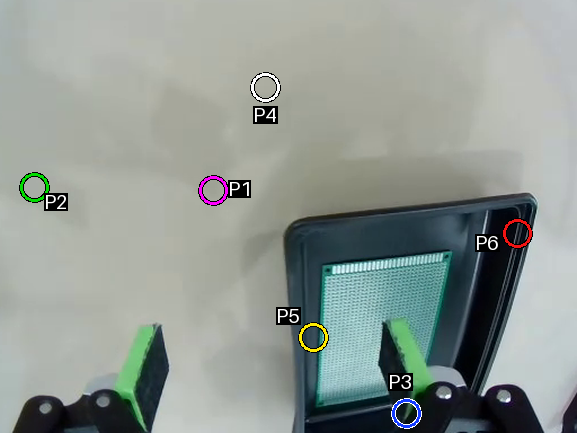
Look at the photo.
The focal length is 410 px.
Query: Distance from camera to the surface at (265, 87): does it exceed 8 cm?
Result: yes
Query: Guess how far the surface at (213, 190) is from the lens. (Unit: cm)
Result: 19.6
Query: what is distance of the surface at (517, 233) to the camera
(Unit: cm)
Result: 20.4
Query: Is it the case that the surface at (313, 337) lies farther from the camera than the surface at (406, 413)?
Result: yes
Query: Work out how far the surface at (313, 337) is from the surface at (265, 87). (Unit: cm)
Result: 15.1
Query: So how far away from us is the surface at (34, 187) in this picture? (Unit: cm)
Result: 18.0
